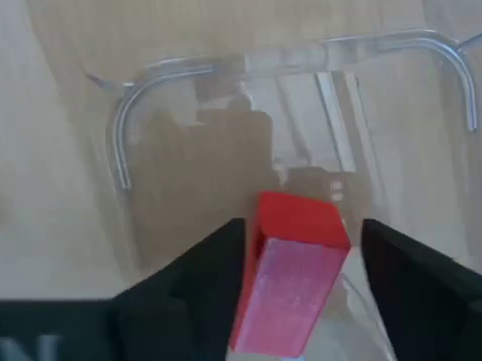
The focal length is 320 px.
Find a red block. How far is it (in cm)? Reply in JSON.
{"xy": [289, 266], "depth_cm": 9.8}
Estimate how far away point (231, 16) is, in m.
0.12
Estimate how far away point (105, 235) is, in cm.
11.8
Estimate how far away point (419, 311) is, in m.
0.07
